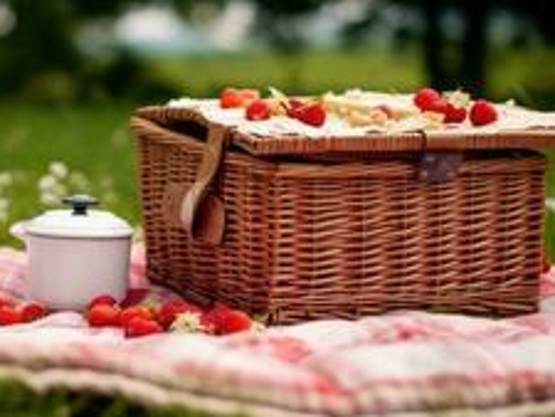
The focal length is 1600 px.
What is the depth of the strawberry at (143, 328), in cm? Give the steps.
Endpoints: (124, 330), (160, 324)
Physical span ≈ 7.0 cm
Span in pixels = √((160 − 124)² + (330 − 324)²) = 36 px
Distance from the camera = focal length × physical span / span in pixels = 1600 × 7.0 / 36 = 311.1 cm
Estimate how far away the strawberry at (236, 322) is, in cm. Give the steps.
Endpoints: (214, 328), (254, 322)
Physical span ≈ 7.7 cm
Span in pixels = √((254 − 214)² + (328 − 322)²) = 40 px
Distance from the camera = focal length × physical span / span in pixels = 1600 × 7.7 / 40 = 308.0 cm
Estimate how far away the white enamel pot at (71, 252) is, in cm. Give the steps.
Endpoints: (9, 232), (133, 232)
Physical span ≈ 27.2 cm
Span in pixels = 133 − 9 = 124 px
Distance from the camera = focal length × physical span / span in pixels = 1600 × 27.2 / 124 = 351.0 cm
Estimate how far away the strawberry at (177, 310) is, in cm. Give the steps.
Endpoints: (160, 324), (195, 305)
Physical span ≈ 8.0 cm
Span in pixels = √((195 − 160)² + (324 − 305)²) = 40 px
Distance from the camera = focal length × physical span / span in pixels = 1600 × 8.0 / 40 = 320.0 cm
